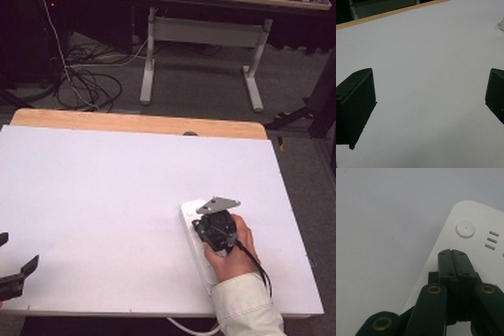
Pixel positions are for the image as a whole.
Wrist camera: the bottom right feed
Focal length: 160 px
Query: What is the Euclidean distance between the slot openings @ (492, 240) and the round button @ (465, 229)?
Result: 2 cm
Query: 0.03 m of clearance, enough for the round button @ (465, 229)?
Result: yes
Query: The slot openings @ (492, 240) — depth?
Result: 12 cm
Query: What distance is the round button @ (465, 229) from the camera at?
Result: 12 cm
